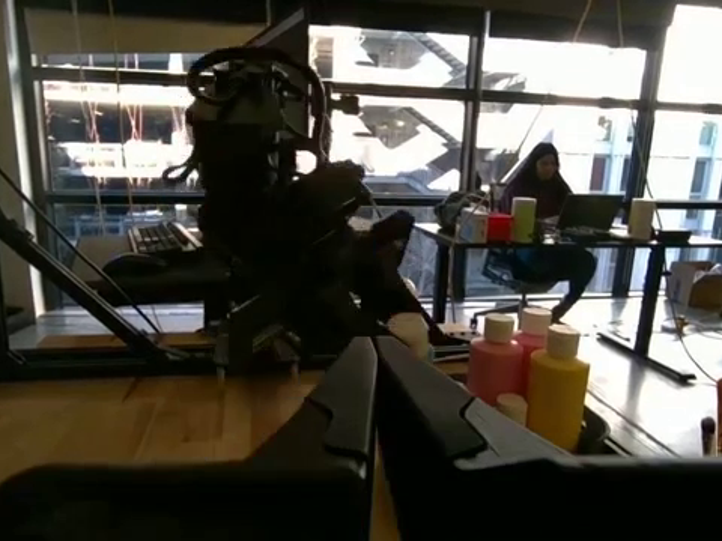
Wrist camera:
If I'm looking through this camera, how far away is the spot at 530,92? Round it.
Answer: 3.7 metres
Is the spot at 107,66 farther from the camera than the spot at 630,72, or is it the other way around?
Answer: the spot at 630,72
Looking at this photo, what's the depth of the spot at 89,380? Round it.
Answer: 0.7 metres
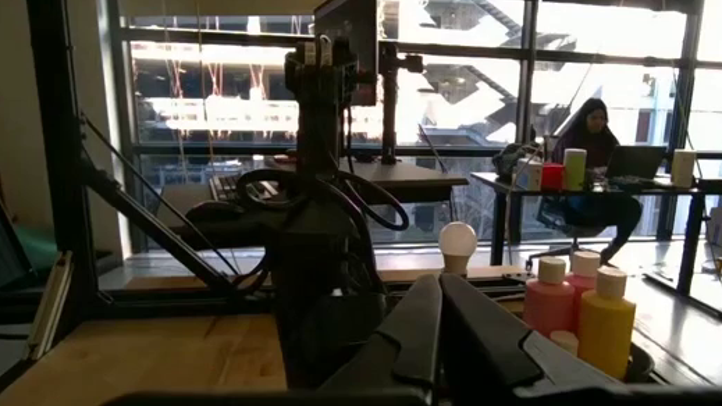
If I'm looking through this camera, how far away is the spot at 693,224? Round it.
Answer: 2.6 metres
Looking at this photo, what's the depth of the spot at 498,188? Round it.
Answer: 2.4 metres
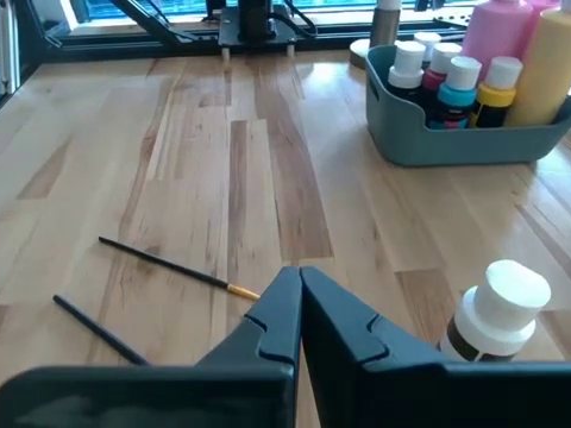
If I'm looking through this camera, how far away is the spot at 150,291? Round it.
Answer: 0.3 metres
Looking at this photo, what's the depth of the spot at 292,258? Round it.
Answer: 0.3 metres
